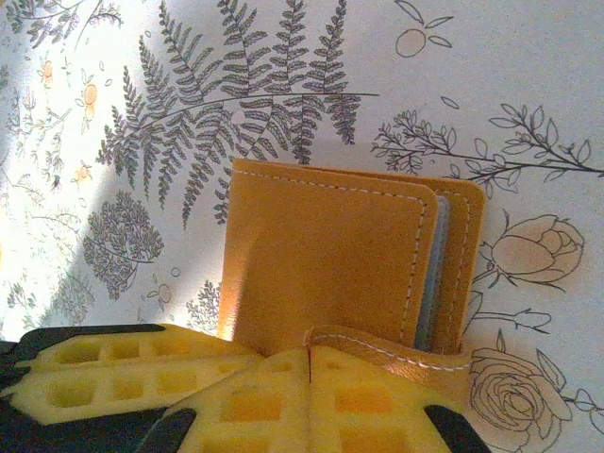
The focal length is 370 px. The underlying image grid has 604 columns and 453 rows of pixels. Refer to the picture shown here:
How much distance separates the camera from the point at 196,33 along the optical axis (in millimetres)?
153

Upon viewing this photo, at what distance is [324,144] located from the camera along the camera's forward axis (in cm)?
12.1

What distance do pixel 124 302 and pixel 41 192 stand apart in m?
0.114

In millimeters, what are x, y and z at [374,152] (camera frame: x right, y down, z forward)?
(21, -22, 111)

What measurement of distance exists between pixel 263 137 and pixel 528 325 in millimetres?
101

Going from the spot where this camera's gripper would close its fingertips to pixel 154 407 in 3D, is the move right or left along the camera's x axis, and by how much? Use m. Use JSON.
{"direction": "left", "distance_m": 0.036}

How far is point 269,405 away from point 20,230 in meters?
0.281

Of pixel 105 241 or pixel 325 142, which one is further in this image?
pixel 105 241

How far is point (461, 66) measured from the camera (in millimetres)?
96

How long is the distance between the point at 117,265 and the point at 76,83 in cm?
11.0

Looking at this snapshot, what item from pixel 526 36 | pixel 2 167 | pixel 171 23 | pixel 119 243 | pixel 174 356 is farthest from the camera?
pixel 2 167

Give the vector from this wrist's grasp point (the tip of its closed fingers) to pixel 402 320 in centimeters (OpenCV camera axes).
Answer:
(2.3, -1.2, -0.3)

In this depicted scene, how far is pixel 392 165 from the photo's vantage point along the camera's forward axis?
0.108 meters

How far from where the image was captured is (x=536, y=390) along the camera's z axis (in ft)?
0.294

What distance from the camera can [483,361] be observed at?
9.6 centimetres

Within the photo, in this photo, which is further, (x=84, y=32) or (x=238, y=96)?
(x=84, y=32)

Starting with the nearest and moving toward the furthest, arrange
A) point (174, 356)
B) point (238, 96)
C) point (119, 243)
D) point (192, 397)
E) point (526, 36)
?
point (192, 397) → point (526, 36) → point (174, 356) → point (238, 96) → point (119, 243)

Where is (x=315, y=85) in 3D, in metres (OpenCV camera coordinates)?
(0.004, -0.047, 0.122)

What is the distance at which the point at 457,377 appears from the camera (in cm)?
8.6

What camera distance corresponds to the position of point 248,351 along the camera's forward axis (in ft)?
0.385

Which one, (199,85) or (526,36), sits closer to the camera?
(526,36)

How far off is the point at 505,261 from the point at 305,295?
54mm

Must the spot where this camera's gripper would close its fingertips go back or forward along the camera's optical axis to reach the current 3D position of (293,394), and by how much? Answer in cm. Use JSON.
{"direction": "back", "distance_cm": 2.5}

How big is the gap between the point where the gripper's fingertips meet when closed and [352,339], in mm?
13

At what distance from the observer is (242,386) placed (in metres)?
0.071

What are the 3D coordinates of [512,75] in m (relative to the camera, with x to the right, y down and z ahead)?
(0.051, -0.037, 0.090)

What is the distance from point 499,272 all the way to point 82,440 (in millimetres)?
102
